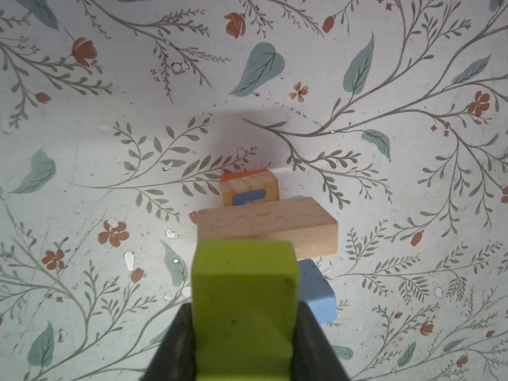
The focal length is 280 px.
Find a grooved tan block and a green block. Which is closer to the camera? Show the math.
Grooved tan block: pixel (295, 221), depth ≈ 12.0 cm
Green block: pixel (246, 273), depth ≈ 7.6 cm
Compare the depths: 7.6 < 12.0
Closer to the camera: green block
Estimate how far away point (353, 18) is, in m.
0.158
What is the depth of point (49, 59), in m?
0.139
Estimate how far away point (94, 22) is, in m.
0.138
